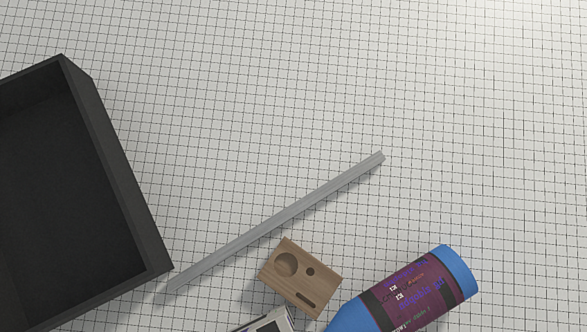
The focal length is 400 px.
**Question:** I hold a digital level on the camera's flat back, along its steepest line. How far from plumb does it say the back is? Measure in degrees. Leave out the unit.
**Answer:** 79

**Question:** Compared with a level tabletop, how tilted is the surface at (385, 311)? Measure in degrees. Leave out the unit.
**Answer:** 17

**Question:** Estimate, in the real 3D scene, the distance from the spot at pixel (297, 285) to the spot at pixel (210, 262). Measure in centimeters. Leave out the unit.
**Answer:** 8.7

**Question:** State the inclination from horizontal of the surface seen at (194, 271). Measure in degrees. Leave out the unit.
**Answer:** 0

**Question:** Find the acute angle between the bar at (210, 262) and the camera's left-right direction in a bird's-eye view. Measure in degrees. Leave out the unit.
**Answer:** 32

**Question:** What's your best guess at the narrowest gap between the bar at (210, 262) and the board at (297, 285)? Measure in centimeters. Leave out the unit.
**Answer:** 1.1

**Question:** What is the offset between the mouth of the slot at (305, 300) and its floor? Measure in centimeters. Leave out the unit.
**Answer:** 0.4

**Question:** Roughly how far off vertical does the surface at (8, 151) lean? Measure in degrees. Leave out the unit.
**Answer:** 90

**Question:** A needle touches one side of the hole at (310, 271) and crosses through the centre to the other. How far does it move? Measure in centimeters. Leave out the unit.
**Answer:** 0.8

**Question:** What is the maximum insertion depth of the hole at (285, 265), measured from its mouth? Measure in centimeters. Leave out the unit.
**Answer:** 0.6

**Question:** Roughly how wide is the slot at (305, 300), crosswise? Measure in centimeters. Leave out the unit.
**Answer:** 0.4

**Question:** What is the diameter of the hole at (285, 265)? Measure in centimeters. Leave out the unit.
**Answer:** 2.3

